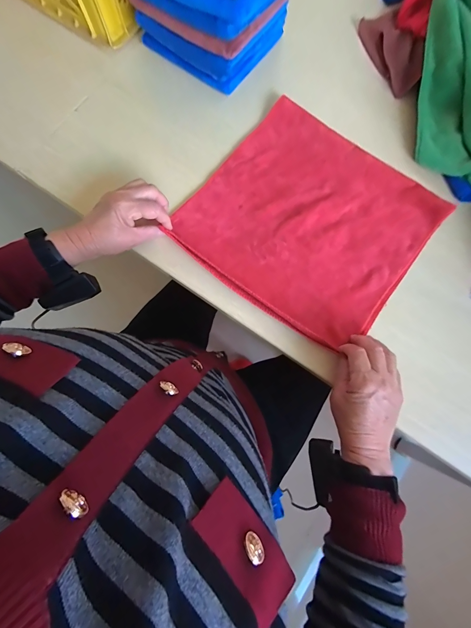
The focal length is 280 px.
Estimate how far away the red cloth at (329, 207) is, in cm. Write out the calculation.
Edge pixels: (221, 164), (397, 287)
Real span ~ 31.8 cm
Span in pixels = sqrt((397 - 221)**2 + (287 - 164)**2) = 215 px
Depth = focal length * real span / span in pixels = 280 * 31.8 / 215 = 41.4 cm
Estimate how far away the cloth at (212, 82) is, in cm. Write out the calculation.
Edge pixels: (141, 38), (278, 40)
Real span ~ 22.6 cm
Span in pixels = sqrt((278 - 141)**2 + (40 - 38)**2) = 137 px
Depth = focal length * real span / span in pixels = 280 * 22.6 / 137 = 46.2 cm
